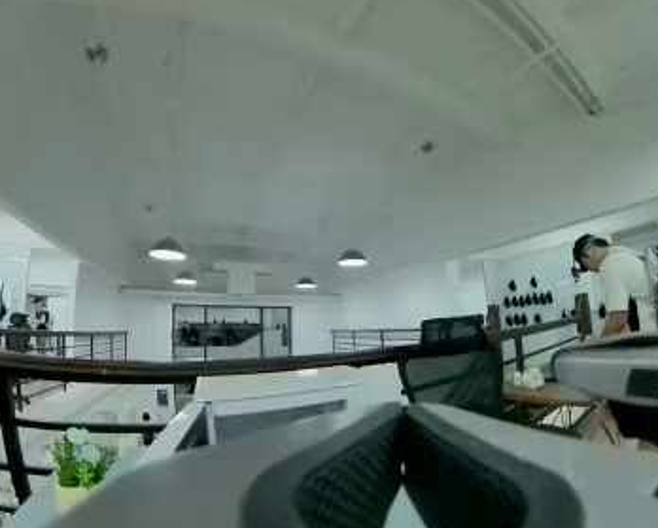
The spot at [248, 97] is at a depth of 3.02 m.
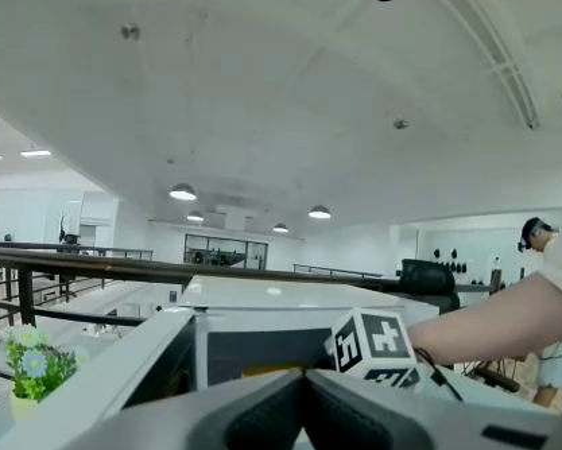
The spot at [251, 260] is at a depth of 6.56 m.
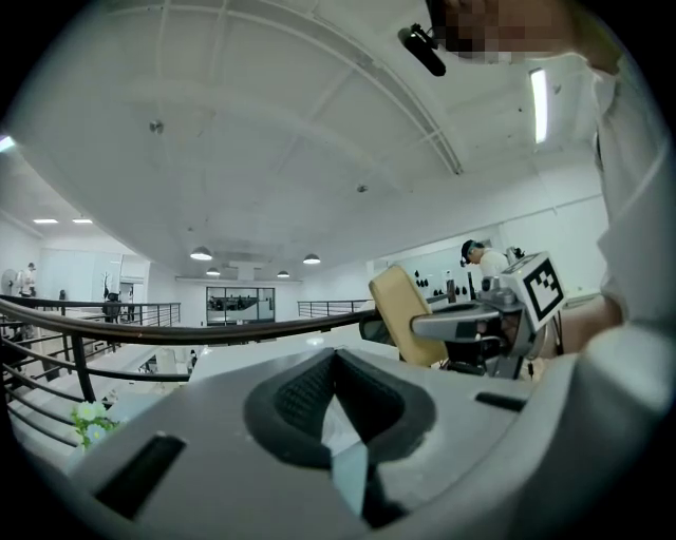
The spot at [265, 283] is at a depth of 6.02 m.
